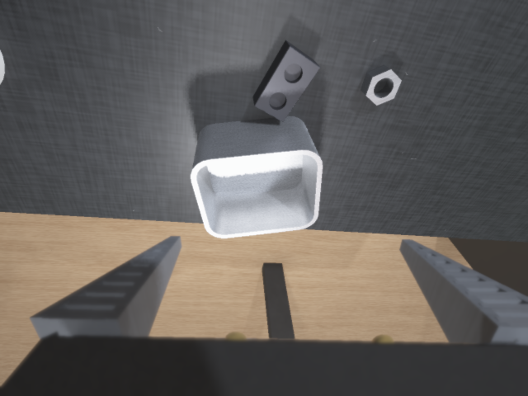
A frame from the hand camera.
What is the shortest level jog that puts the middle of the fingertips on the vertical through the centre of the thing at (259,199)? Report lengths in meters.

0.098

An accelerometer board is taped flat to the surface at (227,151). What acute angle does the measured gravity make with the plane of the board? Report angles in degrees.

0

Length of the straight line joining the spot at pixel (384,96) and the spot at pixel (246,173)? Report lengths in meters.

0.180

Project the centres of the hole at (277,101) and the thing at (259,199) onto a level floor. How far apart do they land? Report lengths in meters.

0.087

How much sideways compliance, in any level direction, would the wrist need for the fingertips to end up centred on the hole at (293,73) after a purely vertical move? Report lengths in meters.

0.036

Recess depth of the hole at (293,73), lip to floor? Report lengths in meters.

0.008

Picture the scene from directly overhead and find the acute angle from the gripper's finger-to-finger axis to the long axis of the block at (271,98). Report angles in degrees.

58

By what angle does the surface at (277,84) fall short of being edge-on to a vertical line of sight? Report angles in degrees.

90

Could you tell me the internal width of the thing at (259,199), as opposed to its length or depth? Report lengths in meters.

0.099

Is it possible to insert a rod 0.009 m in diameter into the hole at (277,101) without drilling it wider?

Yep

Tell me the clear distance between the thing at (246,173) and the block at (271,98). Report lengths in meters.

0.006

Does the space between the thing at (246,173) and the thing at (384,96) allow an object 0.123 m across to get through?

Nope

